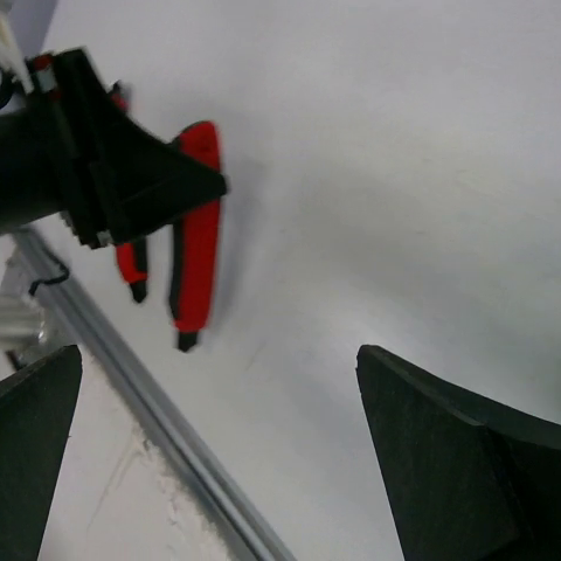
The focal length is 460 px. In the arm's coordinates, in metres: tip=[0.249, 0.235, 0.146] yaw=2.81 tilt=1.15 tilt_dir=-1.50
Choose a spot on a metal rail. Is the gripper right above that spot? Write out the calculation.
Metal rail: pixel (249, 538)
Where the gripper would land: (399, 353)
Offset right in the image ≈ -0.116 m
Offset up in the image ≈ -0.127 m
Image right, in the arm's axes = (cos(yaw), sin(yaw)) = (cos(2.81), sin(2.81)) = (-0.946, 0.326)
Image up, in the arm's axes = (-sin(yaw), cos(yaw)) = (-0.326, -0.946)
Move = offset right * image right + offset up * image up = -0.116 * (-0.946, 0.326) + (-0.127) * (-0.326, -0.946) = (0.151, 0.082) m
Target = tip + move = (0.249, 0.235) + (0.151, 0.082) = (0.400, 0.317) m
Distance to move = sqrt(0.151^2 + 0.082^2) = 0.172 m
Lined up (within 0.02 m)? 0.172 >= 0.02, so no
